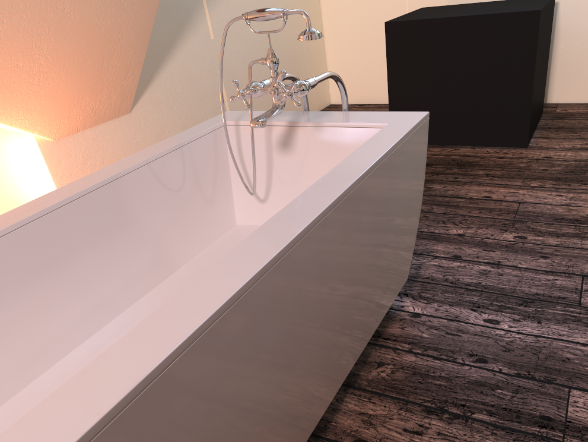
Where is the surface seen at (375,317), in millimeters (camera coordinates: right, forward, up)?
(248, 1589, -294)

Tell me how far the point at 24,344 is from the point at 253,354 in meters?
0.70

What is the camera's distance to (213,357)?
82 cm

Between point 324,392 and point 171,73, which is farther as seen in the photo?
point 171,73

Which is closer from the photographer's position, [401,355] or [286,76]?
[401,355]

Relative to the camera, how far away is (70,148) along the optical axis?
2.53 meters

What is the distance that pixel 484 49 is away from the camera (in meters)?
3.09

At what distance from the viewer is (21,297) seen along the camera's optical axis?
1.28 metres

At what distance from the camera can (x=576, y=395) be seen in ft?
4.66

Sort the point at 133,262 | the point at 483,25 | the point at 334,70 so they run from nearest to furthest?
the point at 133,262, the point at 483,25, the point at 334,70

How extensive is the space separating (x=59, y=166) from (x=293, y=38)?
7.86 ft

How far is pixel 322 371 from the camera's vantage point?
126 centimetres

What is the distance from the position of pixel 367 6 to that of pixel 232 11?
1393mm

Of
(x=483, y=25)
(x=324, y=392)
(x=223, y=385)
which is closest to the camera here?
(x=223, y=385)

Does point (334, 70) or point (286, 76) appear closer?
point (286, 76)

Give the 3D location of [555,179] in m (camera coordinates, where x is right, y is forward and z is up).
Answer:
(1.36, 2.74, 0.21)

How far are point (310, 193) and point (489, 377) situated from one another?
32.2 inches

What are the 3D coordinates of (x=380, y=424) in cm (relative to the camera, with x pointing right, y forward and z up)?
(24, 142, -56)

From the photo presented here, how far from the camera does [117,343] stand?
76cm

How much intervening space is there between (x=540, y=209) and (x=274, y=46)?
2.39m

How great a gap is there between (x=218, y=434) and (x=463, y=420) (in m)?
0.81

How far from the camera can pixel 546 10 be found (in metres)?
3.13

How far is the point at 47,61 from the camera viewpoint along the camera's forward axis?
2074 mm
